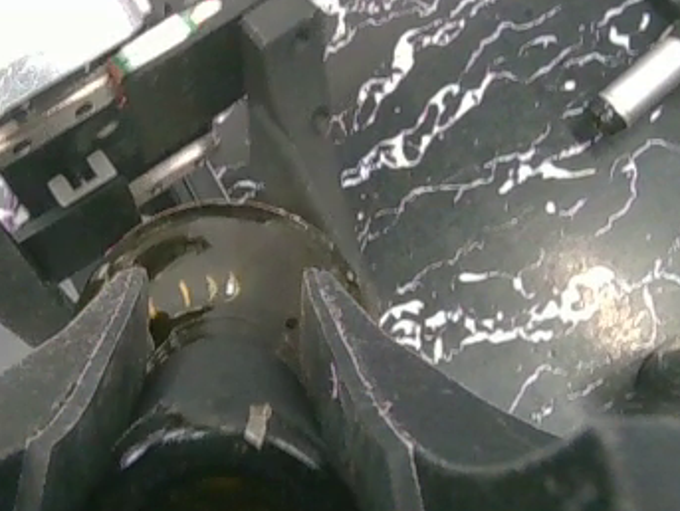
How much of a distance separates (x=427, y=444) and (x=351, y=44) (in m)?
0.570

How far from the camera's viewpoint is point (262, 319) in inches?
5.82

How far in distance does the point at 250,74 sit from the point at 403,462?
180mm

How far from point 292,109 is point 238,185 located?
1.260 ft

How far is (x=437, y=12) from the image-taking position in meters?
0.602

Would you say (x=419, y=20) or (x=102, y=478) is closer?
(x=102, y=478)

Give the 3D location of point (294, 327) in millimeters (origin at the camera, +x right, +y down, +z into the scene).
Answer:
(-9, 14, 150)

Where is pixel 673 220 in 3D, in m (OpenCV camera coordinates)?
(0.219, -0.025, 0.549)

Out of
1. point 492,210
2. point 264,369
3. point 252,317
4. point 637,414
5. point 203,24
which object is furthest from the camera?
point 492,210

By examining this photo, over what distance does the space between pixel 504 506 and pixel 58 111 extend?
7.17 inches

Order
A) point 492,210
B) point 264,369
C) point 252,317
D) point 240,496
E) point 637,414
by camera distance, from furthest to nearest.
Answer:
point 492,210
point 637,414
point 252,317
point 264,369
point 240,496

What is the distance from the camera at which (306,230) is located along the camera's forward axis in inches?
6.80

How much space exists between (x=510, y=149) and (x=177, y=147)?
35.7 cm

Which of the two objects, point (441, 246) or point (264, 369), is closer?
point (264, 369)

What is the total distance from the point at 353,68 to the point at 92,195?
1.331 feet

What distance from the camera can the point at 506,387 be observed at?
0.555m

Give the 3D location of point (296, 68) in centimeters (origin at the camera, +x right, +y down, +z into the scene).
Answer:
(-1.3, -5.5, 22.4)

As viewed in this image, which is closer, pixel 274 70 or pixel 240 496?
pixel 240 496

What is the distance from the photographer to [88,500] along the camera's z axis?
0.287 feet

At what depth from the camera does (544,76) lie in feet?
1.900

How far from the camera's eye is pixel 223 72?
0.753 ft

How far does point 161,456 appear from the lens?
3.48 inches

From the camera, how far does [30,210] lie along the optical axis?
23.4 cm
